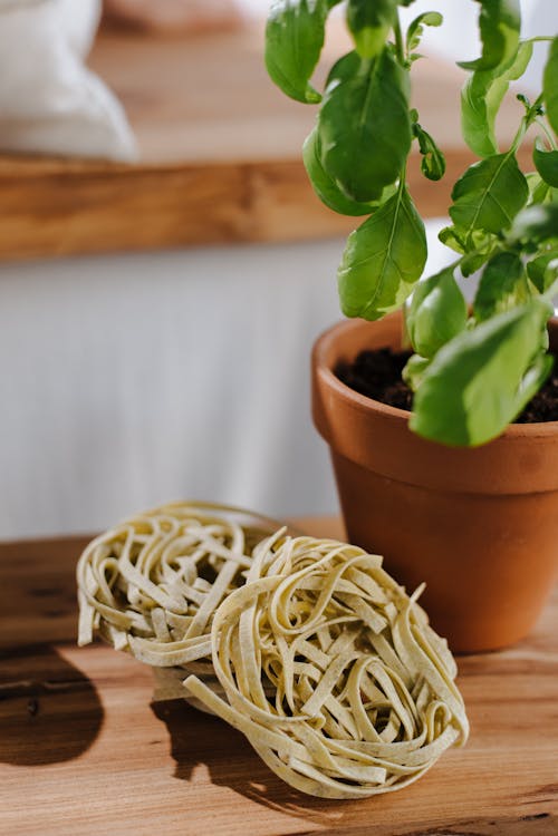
- From this photo, how wide is the flat ribbon pasta at pixel [332, 671]?
- approx. 2.7 in
